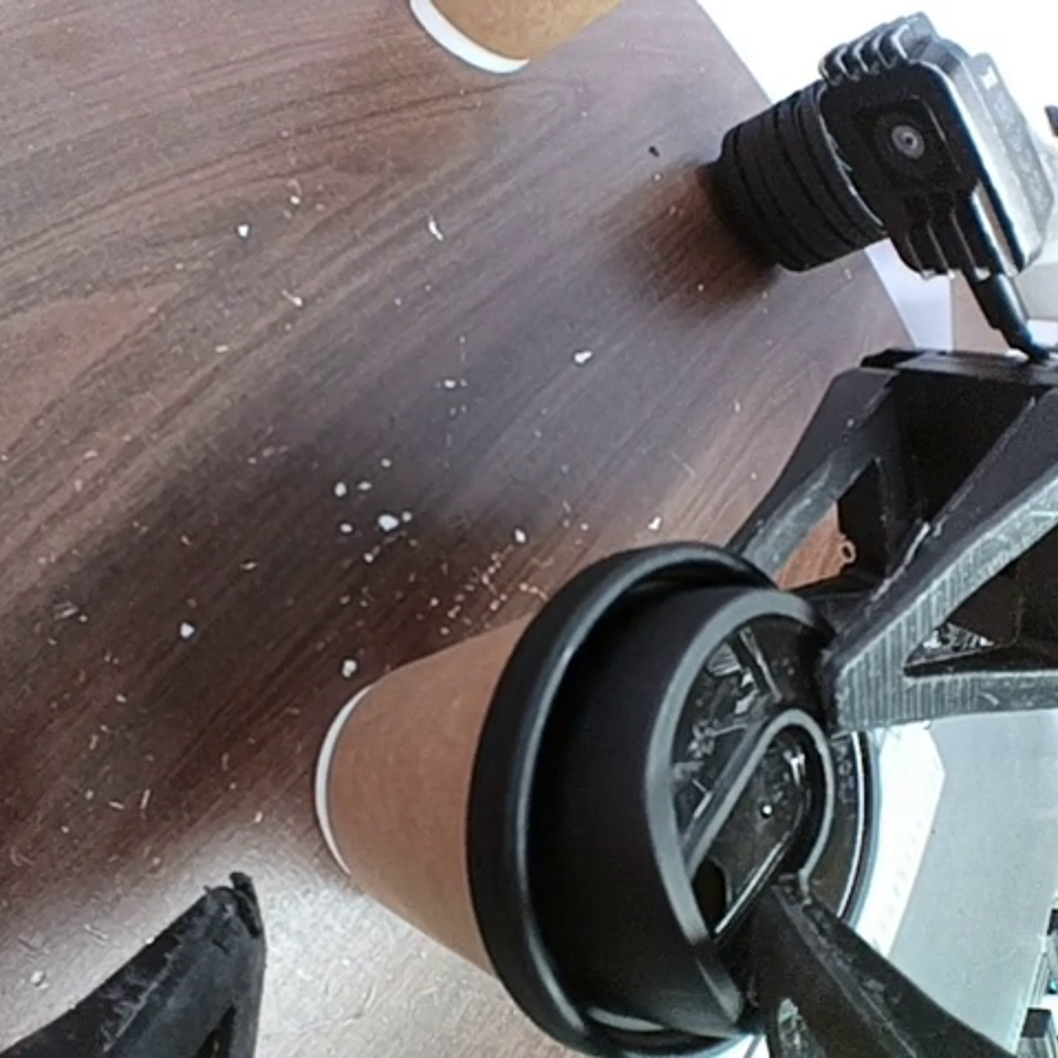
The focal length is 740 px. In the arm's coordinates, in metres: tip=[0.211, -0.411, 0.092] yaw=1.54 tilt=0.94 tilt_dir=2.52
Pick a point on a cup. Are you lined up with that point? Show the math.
Cup: at (494, 34)
Where the gripper would land if lowered straight down: (506, 929)
Offset right in the image ≈ 0.035 m
Offset up in the image ≈ 0.284 m
Image right, in the arm's axes = (cos(yaw), sin(yaw)) = (cos(1.54), sin(1.54)) = (0.031, 1.000)
Image up, in the arm's axes = (-sin(yaw), cos(yaw)) = (-1.000, 0.031)
Move = offset right × image right + offset up × image up = 0.035 × (0.031, 1.000) + 0.284 × (-1.000, 0.031) = (-0.283, 0.044) m
Goal = tip + move = (0.211, -0.411) + (-0.283, 0.044) = (-0.072, -0.367) m
Length of the move = √((-0.283)² + 0.044²) = 0.286 m
Lined up (within 0.02 m)? 0.286 ≥ 0.02, so no
